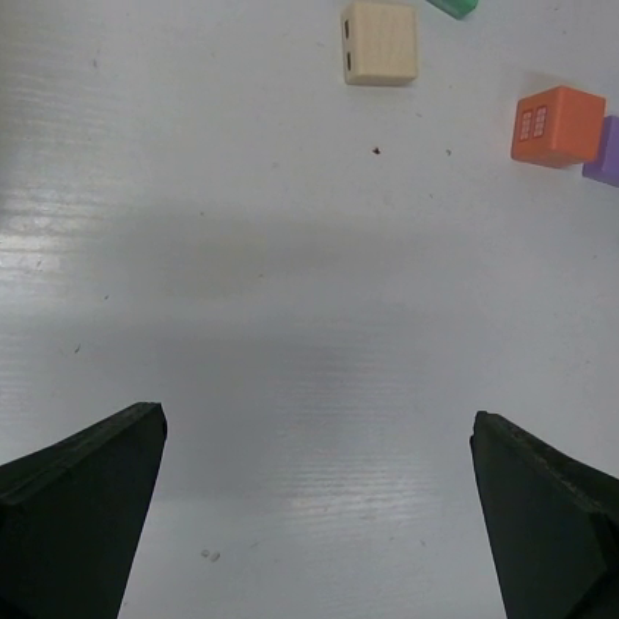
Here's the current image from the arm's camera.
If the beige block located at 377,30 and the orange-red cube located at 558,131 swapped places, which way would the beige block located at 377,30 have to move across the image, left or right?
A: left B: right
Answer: B
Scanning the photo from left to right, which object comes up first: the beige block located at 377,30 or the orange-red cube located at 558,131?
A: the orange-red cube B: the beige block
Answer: B
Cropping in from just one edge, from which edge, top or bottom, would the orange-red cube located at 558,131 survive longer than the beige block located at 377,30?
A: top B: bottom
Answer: A
